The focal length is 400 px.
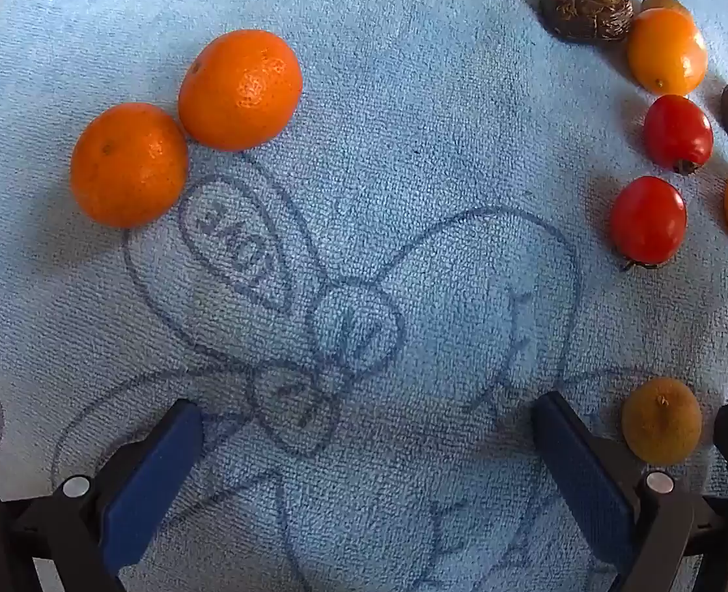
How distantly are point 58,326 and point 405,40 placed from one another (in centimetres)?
19.7

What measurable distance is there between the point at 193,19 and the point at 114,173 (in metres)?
0.104

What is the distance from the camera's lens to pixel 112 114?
11.9 centimetres

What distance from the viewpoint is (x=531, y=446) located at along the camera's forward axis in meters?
0.131

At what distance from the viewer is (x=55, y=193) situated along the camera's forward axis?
0.140 m

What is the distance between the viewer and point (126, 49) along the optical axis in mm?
152

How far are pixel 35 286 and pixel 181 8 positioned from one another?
15.8 cm

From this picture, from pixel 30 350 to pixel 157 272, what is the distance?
0.076 m

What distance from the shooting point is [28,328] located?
13.0cm

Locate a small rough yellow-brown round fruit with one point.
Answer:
(661,420)

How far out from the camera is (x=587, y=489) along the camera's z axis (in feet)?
0.267

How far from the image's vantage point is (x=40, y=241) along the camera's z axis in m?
0.137

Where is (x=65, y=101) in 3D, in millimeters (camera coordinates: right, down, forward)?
(-156, -99, 147)

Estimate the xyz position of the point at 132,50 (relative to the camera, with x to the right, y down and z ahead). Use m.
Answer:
(-0.120, -0.125, 0.152)

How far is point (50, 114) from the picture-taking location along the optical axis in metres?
0.145
